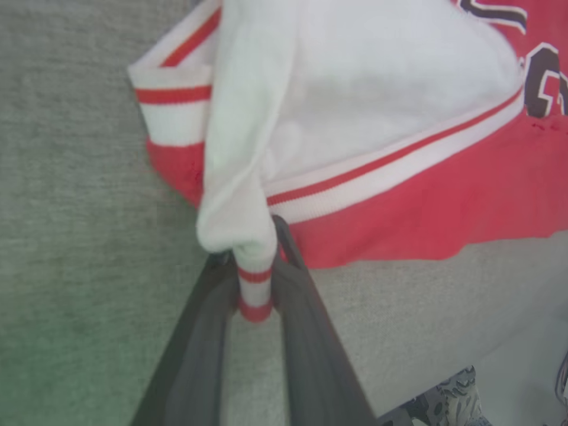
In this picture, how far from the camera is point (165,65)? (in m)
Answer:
0.078m
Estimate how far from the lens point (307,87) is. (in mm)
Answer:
96mm
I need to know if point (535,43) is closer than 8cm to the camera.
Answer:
No
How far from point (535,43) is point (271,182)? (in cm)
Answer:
18.3cm
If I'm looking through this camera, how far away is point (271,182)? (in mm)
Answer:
101mm
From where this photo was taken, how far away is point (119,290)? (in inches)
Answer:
3.4in
